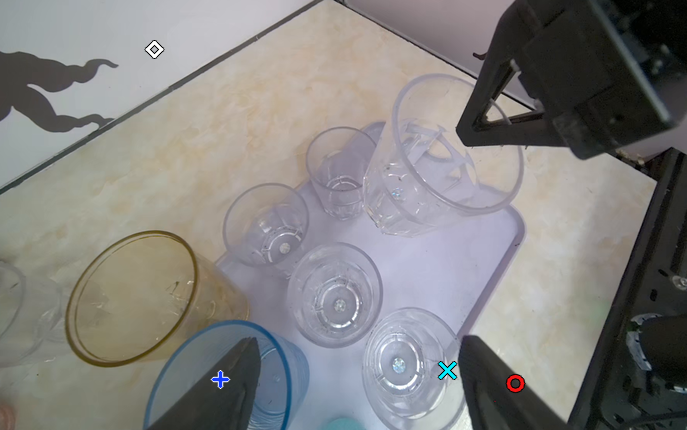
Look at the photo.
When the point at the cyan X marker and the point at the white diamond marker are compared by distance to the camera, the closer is the point at the cyan X marker.
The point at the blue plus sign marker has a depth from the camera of 0.076 m.
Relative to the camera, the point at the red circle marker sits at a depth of 0.069 m.
